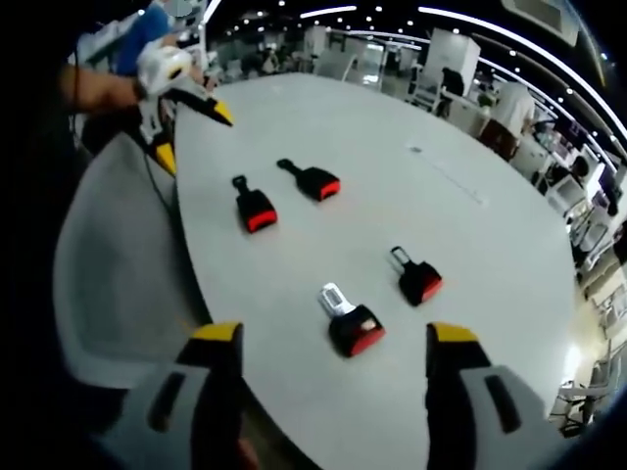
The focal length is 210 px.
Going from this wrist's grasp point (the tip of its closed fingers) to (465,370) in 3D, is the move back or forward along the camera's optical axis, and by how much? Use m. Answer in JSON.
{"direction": "back", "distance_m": 0.073}

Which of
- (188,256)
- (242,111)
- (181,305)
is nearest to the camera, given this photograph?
(181,305)

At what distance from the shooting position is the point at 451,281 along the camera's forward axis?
263mm

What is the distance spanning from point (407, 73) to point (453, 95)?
1.78 m

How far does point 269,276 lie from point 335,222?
13.0 centimetres

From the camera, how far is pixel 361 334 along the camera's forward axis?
193mm

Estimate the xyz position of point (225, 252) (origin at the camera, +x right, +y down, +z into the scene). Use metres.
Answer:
(-0.135, 0.020, 0.271)

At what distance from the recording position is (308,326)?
0.717 ft

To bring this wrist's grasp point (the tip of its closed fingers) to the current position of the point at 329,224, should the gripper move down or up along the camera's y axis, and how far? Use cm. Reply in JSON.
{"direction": "up", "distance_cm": 8.2}

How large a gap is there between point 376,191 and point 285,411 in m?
0.37

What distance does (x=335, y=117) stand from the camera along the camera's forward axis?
2.063 ft

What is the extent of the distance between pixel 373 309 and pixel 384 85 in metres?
5.10

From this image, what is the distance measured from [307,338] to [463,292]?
9.31 inches

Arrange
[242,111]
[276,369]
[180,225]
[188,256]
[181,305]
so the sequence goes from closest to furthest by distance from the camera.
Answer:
[276,369] → [181,305] → [188,256] → [180,225] → [242,111]

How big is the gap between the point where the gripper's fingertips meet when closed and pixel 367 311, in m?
0.10

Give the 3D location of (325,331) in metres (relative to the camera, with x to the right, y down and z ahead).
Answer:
(0.005, 0.105, 0.216)

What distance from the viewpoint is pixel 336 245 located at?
29.2 cm

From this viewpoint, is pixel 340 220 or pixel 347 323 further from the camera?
pixel 340 220

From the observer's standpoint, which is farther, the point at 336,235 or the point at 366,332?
the point at 336,235

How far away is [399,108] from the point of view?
83.9 cm

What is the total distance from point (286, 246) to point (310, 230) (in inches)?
1.72

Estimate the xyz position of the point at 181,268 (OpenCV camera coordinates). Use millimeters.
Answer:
(-209, 46, 257)

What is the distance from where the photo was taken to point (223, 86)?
1173mm

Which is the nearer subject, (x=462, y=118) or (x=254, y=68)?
(x=462, y=118)

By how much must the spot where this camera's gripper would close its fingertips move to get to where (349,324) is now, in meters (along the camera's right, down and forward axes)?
(0.025, 0.028, 0.075)

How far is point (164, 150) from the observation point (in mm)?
199

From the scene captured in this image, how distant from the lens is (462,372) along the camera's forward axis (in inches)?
2.06
